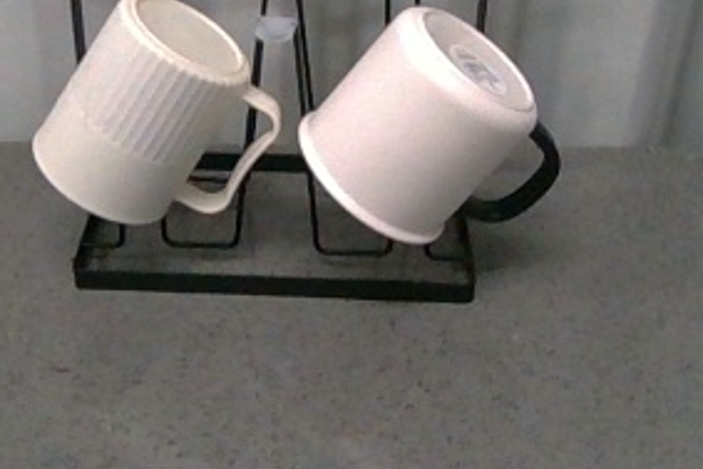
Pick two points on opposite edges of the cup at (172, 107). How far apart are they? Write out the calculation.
Actual size: about 11.3 cm
Edges: (104, 216), (220, 31)
Apparent size = sqrt((220 - 104)^2 + (216 - 31)^2) = 218 px
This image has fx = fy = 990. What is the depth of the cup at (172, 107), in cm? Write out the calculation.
Depth = focal length * actual size / apparent size = 990 * 11.3 / 218 = 51.3 cm
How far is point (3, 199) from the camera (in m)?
0.64
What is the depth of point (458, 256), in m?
0.57
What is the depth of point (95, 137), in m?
0.49
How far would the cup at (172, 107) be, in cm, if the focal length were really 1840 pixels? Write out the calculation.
Depth = focal length * actual size / apparent size = 1840 * 11.3 / 218 = 95.4 cm
